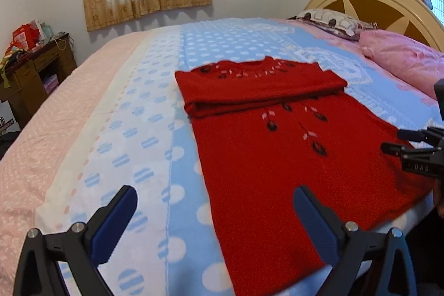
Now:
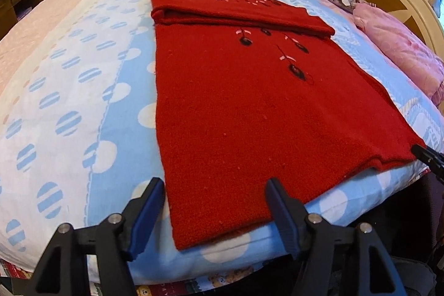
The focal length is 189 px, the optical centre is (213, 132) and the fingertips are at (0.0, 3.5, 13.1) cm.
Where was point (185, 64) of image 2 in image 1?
[226, 165]
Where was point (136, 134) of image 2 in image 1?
[199, 231]
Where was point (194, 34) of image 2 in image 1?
[227, 127]
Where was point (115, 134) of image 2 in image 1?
[181, 232]
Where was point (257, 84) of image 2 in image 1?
[287, 174]
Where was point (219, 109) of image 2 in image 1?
[260, 205]
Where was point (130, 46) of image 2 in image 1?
[173, 144]
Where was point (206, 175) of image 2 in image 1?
[256, 258]
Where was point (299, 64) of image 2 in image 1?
[320, 139]
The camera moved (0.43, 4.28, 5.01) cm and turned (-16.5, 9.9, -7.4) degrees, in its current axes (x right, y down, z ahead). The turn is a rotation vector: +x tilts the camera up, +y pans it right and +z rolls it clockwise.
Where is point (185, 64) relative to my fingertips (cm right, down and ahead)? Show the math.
In image 1: (226, 165)
Lens distortion: too large to triangulate
Depth by eye ≈ 19.0 cm
Right of the camera ≈ -3.0 cm
Down from the camera ≈ -7.3 cm
Offset = (right, down, depth) − fingertips = (-3.0, -7.3, 19.0) − (0.0, 3.5, 13.1) = (-3.0, -10.8, 5.9) cm
Between the fingers? no
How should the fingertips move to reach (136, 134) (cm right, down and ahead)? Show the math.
In image 1: (199, 231)
Lens distortion: too large to triangulate
Depth by eye ≈ 14.1 cm
Right of the camera ≈ -6.1 cm
Down from the camera ≈ 0.1 cm
Offset = (right, down, depth) − fingertips = (-6.1, 0.1, 14.1) − (0.0, 3.5, 13.1) = (-6.1, -3.4, 1.0) cm
Between the fingers? no
